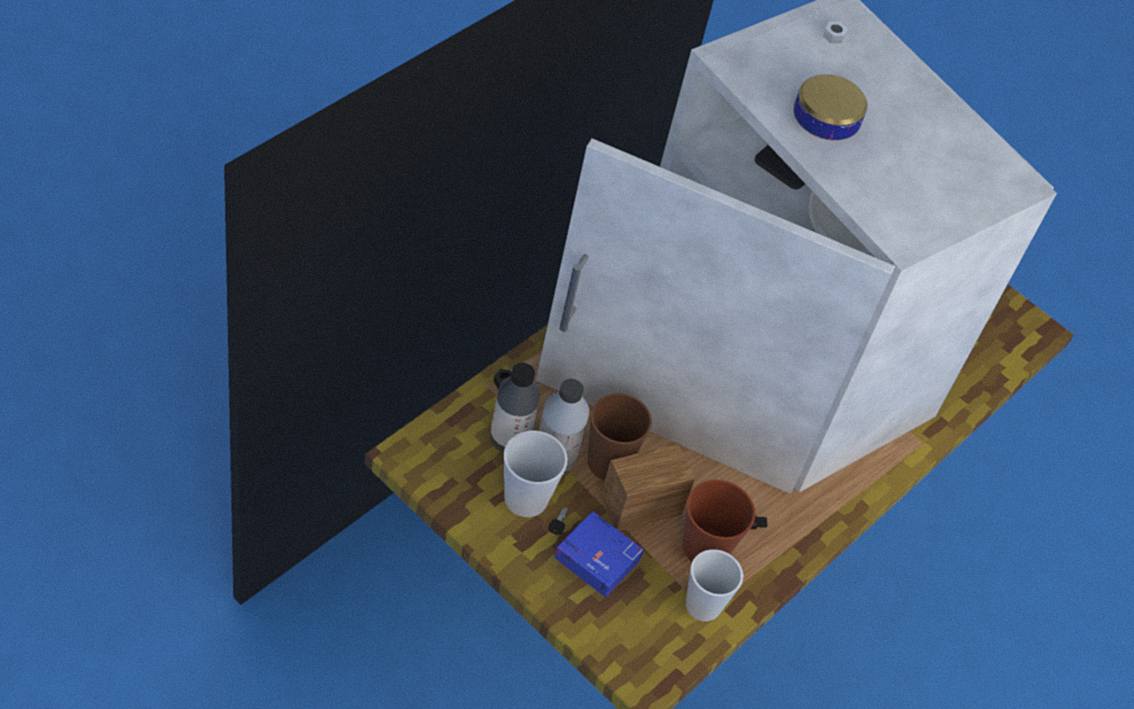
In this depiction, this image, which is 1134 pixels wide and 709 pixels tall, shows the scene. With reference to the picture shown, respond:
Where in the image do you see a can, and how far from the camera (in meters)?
(830,107), 2.069 meters

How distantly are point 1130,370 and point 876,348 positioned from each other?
1664 millimetres

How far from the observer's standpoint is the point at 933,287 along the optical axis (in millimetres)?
2074

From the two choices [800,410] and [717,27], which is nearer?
[800,410]

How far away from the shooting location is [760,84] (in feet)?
6.98

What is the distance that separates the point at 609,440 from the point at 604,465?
0.07 metres

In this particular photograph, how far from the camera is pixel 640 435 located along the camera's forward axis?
228.3 cm

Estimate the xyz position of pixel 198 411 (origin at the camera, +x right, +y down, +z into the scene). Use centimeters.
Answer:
(-68.1, 10.5, 319.2)

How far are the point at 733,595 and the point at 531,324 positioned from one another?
1.05 metres

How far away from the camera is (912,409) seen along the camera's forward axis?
237.1cm

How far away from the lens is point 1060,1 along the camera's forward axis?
14.019ft

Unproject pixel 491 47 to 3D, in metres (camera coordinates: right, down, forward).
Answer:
(-0.104, -0.420, 2.366)

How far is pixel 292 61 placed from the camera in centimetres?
377.0

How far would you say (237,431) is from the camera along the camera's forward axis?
2550 mm

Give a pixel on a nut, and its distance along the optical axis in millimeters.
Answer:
(834, 32), 2204 millimeters

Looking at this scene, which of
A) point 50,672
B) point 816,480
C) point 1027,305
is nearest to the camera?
point 816,480

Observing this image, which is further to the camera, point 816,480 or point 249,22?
point 249,22

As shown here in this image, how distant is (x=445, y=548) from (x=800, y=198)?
1145 millimetres

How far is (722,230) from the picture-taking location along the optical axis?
2032 mm
